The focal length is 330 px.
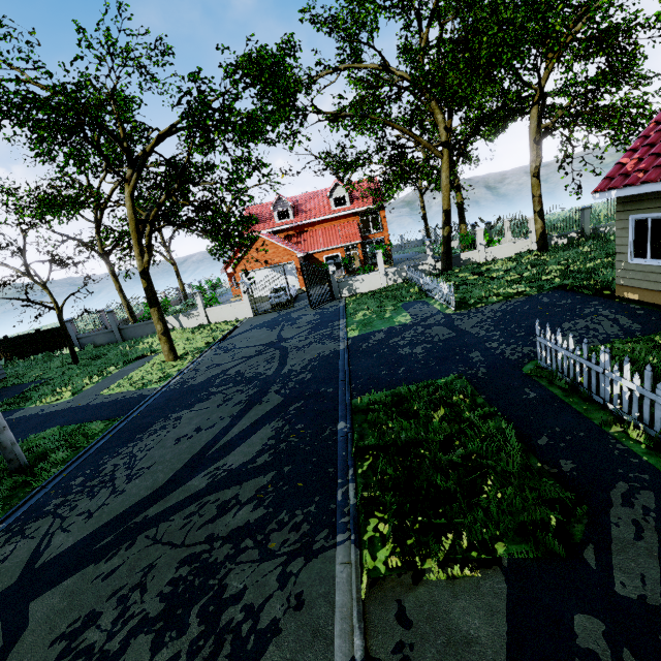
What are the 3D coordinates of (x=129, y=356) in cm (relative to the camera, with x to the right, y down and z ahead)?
(-1065, 140, 1752)

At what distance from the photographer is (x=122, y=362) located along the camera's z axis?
1719 centimetres

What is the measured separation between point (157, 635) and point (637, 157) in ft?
47.2

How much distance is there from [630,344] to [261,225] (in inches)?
1290

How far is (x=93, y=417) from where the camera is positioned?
35.3ft

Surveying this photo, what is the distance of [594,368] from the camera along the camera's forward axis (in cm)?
574

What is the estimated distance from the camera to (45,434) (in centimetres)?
1003

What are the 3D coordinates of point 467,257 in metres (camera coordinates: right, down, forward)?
(9.09, -4.84, 21.95)

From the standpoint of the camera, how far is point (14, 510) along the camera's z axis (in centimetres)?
682

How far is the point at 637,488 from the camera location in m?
4.13

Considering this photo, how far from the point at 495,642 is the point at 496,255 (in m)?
22.5

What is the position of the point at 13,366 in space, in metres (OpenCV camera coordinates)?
(-21.73, 2.45, 22.69)

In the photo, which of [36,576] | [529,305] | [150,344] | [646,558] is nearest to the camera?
[646,558]

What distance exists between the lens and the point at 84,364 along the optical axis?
18656 millimetres

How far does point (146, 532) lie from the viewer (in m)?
5.40

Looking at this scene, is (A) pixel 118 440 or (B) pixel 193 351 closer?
(A) pixel 118 440

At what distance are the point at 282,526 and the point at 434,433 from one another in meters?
3.03

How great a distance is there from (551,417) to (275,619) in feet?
17.1

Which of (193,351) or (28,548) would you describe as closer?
(28,548)

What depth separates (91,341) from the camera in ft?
79.6

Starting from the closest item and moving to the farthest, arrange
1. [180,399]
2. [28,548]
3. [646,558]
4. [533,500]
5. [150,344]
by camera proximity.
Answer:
[646,558] < [533,500] < [28,548] < [180,399] < [150,344]

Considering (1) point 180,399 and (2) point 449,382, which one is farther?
(1) point 180,399

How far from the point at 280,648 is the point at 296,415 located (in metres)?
4.83
